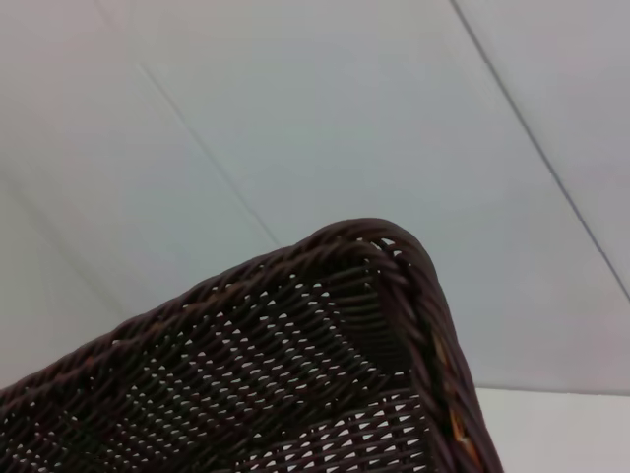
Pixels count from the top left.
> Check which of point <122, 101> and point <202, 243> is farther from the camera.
Point <202, 243>
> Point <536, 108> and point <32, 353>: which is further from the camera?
Point <32, 353>
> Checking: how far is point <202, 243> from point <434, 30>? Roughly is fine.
~55 cm
